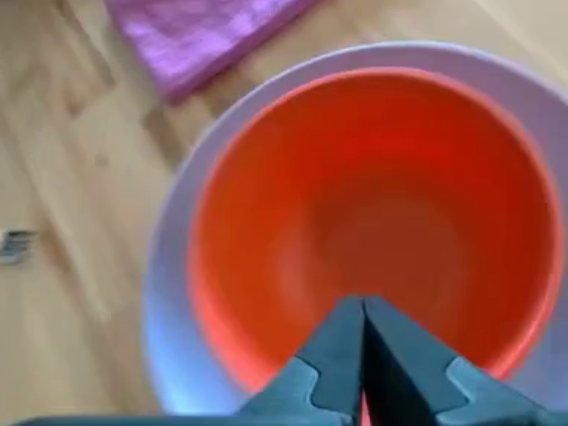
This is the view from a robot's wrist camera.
- What's the camera's distance to the point at (286,370)?
a: 10cm
b: 7cm
- b
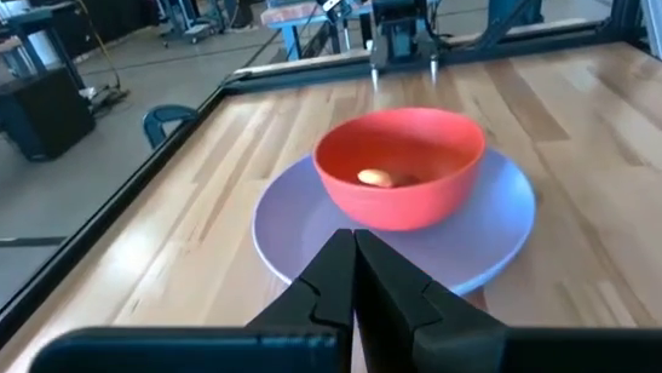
- What's the camera's distance to the point at (471,154)?
a: 16cm
b: 35cm
- b
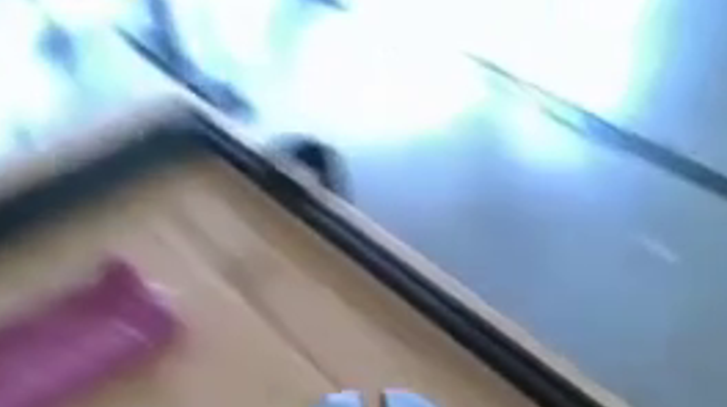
- What's the camera's distance to the point at (196,248)?
a: 81cm
b: 39cm
c: 9cm
d: 18cm
- a
